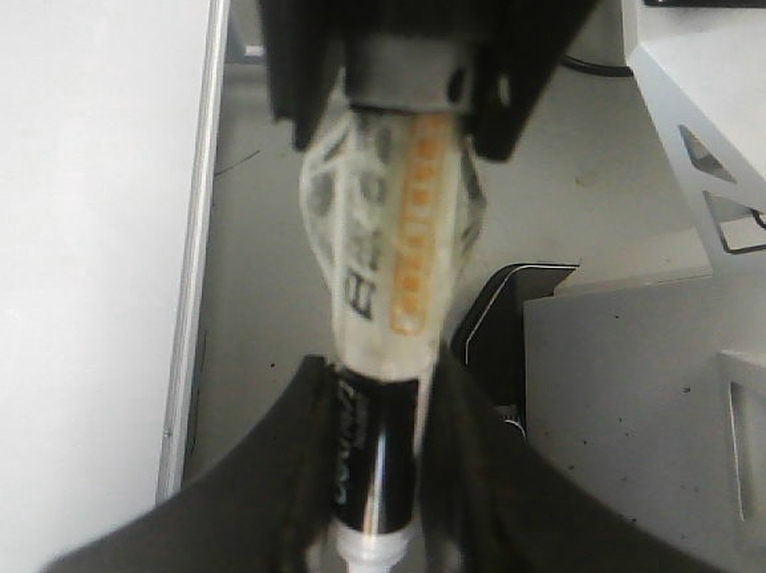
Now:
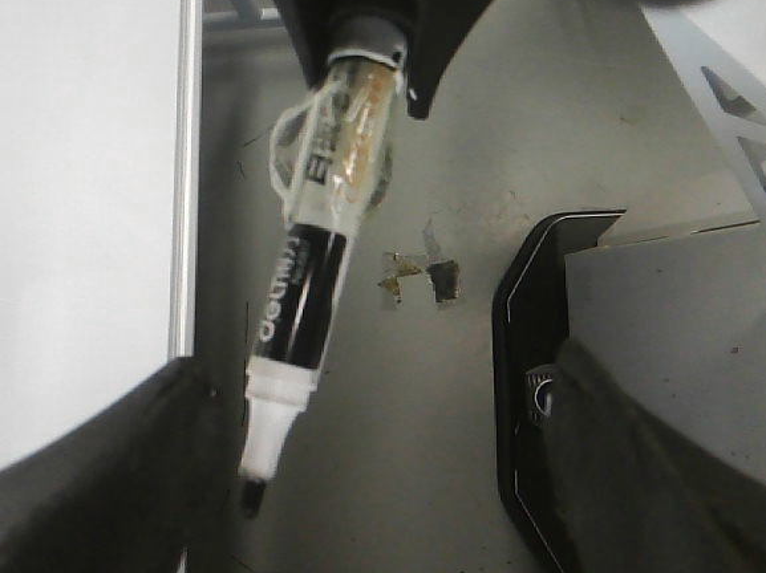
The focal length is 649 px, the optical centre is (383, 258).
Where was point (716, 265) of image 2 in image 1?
[672, 312]
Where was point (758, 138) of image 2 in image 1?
[721, 193]
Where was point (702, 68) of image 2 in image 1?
[680, 125]
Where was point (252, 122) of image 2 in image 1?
[226, 152]
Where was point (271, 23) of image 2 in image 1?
[253, 60]
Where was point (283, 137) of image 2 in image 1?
moved
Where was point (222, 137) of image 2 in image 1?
hidden
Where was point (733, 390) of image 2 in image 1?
[685, 427]
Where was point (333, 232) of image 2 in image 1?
moved
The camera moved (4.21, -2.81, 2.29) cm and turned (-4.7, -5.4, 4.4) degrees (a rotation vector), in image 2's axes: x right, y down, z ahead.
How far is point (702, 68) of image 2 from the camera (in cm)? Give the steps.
Match in image 1: (680, 125)
Lens distortion: small
Without the rotation = (680, 125) rotated by (4.7, 5.4, -4.4) degrees = (751, 34)
Disparity in x = 751 - 702 = 49 px
Pixels from centre = 751 - 383 = 368 px
Depth = (focal length × move right - pixels from centre × move ahead) / disparity = (649 × 4.21 - 368 × 2.29) / 49 = (2732.29 - 842.72) / 49 = 1889.57 / 49 = 38.6 cm
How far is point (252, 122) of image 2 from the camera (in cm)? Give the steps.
Match in image 1: (226, 152)
Lens distortion: small
Without the rotation = (226, 152) rotated by (4.7, 5.4, -4.4) degrees = (278, 109)
Disparity in x = 278 - 252 = 26 px
Pixels from centre = 278 - 383 = -105 px
Depth = (focal length × move right - pixels from centre × move ahead) / disparity = (649 × 4.21 - (-105) × 2.29) / 26 = (2732.29 - (-240.45)) / 26 = 2972.74 / 26 = 114.3 cm
